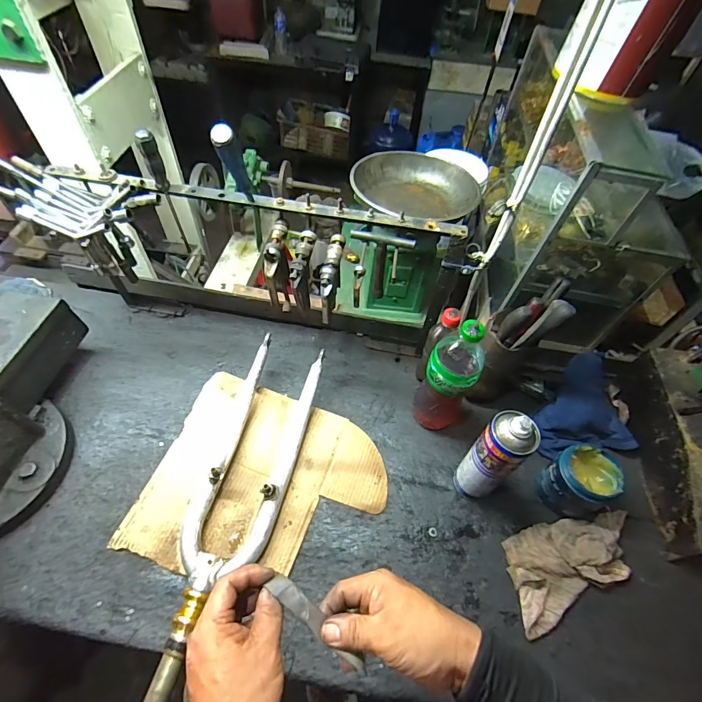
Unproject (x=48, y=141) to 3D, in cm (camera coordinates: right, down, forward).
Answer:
(-58.5, -40.6, 75.2)

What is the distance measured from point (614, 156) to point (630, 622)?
2.238 ft

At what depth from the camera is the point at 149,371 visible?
77.6cm

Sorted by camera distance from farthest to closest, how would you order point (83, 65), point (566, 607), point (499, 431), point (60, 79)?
point (83, 65), point (60, 79), point (566, 607), point (499, 431)

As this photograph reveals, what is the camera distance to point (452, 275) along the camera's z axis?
0.61m

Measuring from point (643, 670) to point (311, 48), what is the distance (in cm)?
263.3

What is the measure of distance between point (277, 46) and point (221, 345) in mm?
2156

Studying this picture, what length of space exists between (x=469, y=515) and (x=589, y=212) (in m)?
0.54

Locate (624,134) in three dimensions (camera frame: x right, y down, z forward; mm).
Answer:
(435, -344, 617)

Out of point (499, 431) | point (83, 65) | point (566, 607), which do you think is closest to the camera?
point (499, 431)

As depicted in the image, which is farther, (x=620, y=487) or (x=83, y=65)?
(x=83, y=65)

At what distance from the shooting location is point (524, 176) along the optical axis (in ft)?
1.57

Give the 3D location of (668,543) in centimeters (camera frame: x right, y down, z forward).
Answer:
(50.5, 30.6, 61.8)

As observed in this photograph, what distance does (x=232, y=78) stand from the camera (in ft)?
7.59

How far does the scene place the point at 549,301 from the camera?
608 mm

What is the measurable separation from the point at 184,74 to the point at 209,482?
2.58 meters

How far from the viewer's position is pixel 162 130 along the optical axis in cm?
99.5

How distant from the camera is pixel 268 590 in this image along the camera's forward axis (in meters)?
0.38

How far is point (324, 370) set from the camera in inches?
30.92

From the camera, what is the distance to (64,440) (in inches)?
25.67

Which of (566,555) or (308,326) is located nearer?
(566,555)

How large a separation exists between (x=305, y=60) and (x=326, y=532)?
7.988 feet

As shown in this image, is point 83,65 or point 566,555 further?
point 83,65
